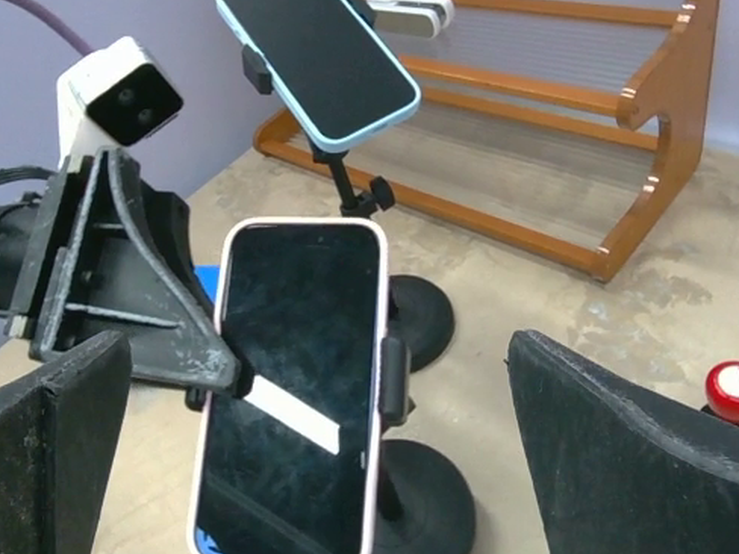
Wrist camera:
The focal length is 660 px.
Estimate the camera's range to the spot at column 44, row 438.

~10.1 centimeters

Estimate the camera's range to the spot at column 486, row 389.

~55.1 centimeters

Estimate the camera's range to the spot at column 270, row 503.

~26.0 centimeters

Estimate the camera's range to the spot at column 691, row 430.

~9.1 centimeters

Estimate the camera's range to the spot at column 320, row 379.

~27.1 centimeters

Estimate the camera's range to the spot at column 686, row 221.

~62.4 centimeters

